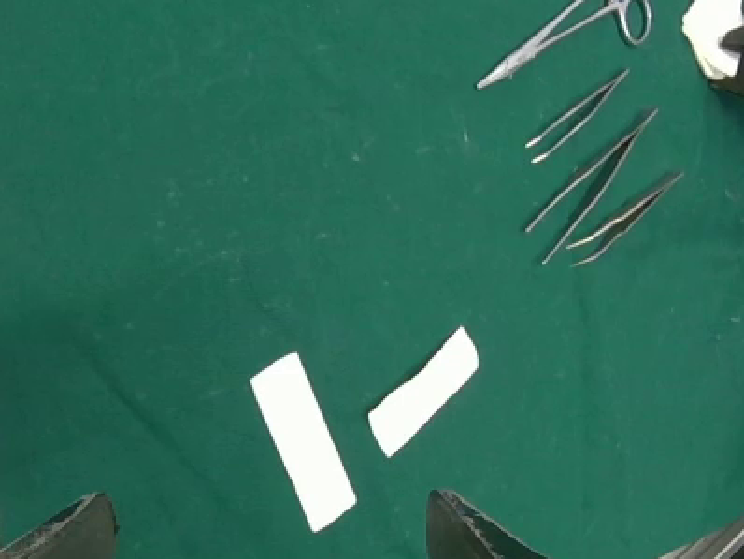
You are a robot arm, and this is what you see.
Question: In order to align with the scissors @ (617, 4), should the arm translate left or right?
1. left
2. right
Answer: 2

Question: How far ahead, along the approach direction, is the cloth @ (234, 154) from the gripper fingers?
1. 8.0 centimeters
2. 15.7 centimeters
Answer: 2

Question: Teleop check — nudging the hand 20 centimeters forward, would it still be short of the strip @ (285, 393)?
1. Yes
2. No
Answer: 2

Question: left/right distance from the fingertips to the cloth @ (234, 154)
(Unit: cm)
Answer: left: 1.9 centimeters

